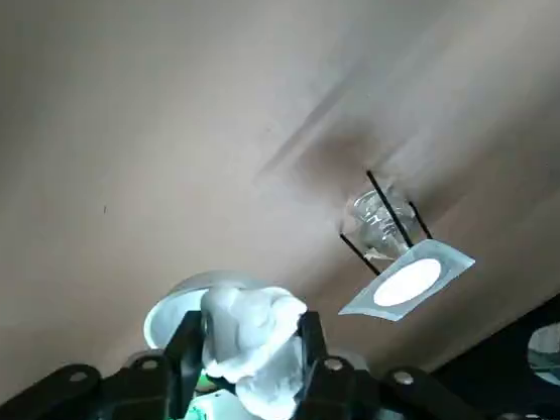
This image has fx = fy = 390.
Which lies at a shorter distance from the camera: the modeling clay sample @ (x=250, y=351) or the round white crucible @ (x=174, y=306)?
The modeling clay sample

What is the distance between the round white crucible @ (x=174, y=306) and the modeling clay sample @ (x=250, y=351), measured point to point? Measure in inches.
2.1 in

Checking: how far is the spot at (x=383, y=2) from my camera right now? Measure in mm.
344 mm

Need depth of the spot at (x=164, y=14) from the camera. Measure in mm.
294 mm

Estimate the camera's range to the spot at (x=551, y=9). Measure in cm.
40.8 cm

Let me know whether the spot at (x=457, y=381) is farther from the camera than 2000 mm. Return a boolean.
False

